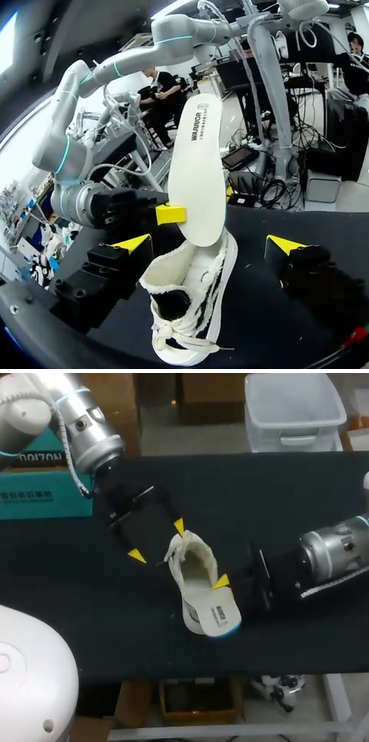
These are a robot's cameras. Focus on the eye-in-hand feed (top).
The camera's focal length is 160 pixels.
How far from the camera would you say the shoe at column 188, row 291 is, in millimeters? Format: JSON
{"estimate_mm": 145}
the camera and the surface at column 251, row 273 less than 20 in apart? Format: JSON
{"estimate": true}
